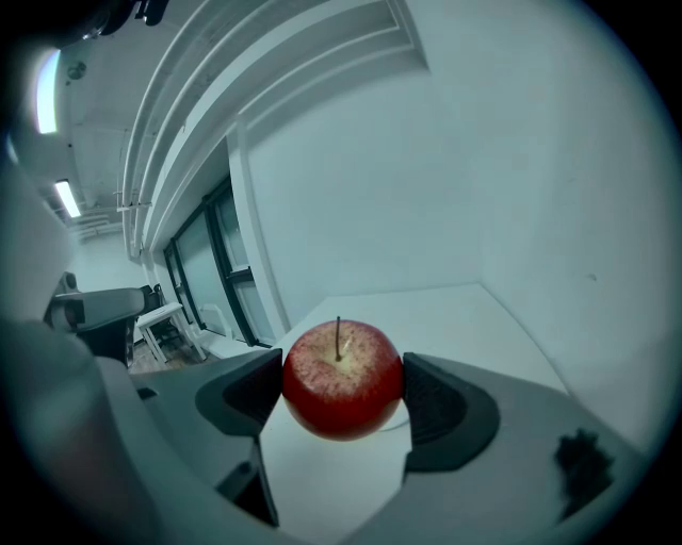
Query: Guess how far the red apple at pixel (341, 375) is from the lens. Reply in plain English.
Result: The depth is 2.6 inches.
Query: Distance to the surface at (239, 219) exceeds distance to the surface at (441, 314) by how much? Reply in plain English.
Result: It's 15.2 inches farther away.
Query: Measure how much further back the surface at (292, 288) is relative to the surface at (425, 195). Reply in plain English.
Result: I'd say 12.7 inches.
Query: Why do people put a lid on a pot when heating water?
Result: A lid keeps the heat in, so the water boils sooner.
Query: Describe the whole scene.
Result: A gripper holds a red apple between its two dark fingertips, above a white surface. Behind it are pale walls, windows with dark frames, and pipes running along the ceiling. Lights are on overhead, and a small white table stands further back in the room.
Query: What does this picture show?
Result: It shows a wide-angle view of a gripper holding an apple over a white surface in a pale room.
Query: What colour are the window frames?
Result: Black or very dark
